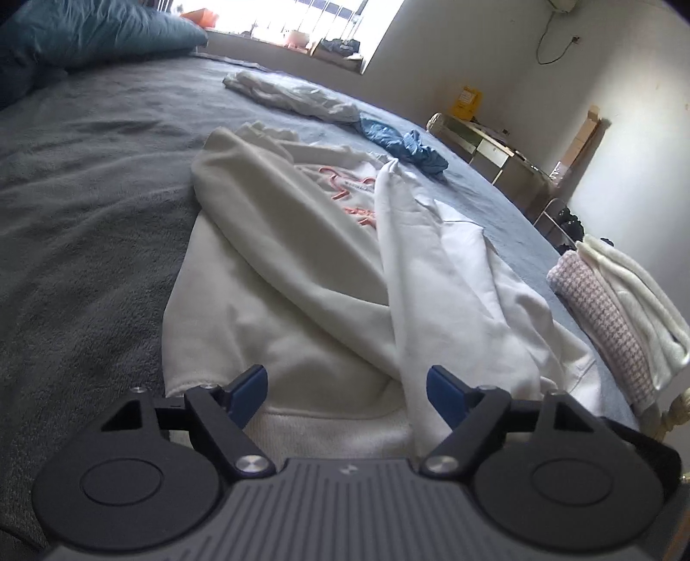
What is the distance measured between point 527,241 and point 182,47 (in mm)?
1388

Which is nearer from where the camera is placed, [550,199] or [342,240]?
[342,240]

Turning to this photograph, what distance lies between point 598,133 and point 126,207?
2.465 metres

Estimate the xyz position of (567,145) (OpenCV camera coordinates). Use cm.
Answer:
(155.8, -106.9, 169.5)

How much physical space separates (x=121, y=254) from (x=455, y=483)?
0.240 metres

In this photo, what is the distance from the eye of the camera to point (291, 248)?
245 millimetres

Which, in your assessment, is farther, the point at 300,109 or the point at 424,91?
the point at 424,91

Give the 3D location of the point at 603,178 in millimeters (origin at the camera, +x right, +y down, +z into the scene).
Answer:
(1646, -759, 1469)

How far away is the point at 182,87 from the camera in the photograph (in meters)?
0.561

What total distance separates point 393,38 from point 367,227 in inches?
87.75

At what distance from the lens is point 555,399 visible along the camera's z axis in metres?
0.080

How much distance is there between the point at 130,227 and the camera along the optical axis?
0.697 feet

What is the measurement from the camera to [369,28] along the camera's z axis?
73.58 inches

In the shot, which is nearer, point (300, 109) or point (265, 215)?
point (265, 215)

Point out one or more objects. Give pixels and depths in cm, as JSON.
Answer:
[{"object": "white sweatshirt", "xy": [302, 276], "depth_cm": 22.4}, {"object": "grey bed", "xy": [86, 225], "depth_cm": 19.0}]

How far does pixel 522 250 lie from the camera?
0.631 meters

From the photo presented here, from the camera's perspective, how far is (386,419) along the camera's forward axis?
0.184m

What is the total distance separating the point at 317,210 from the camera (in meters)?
0.270
